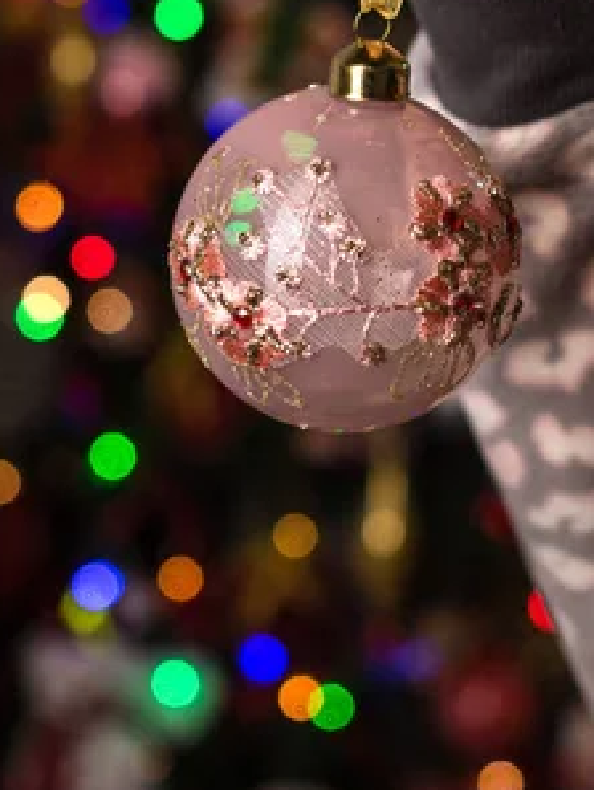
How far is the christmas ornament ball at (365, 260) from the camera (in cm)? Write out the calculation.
Endpoints: (169, 260), (519, 260)
Real size: about 10.9 cm
Size in the image = 519 - 169 = 350 px
Focal length: about 1940 px
Distance = focal length * real size / size in the image = 1940 * 10.9 / 350 = 60.4 cm
